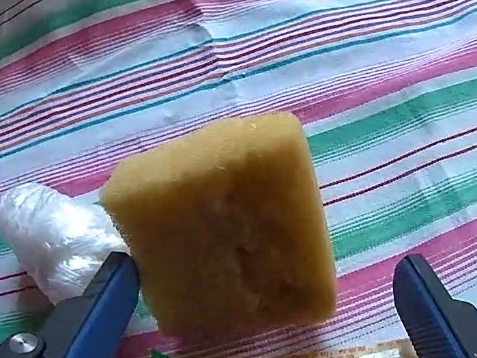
Edge to edge, how wide is the sponge?
Answer:
The sponge: about 5.5 cm.
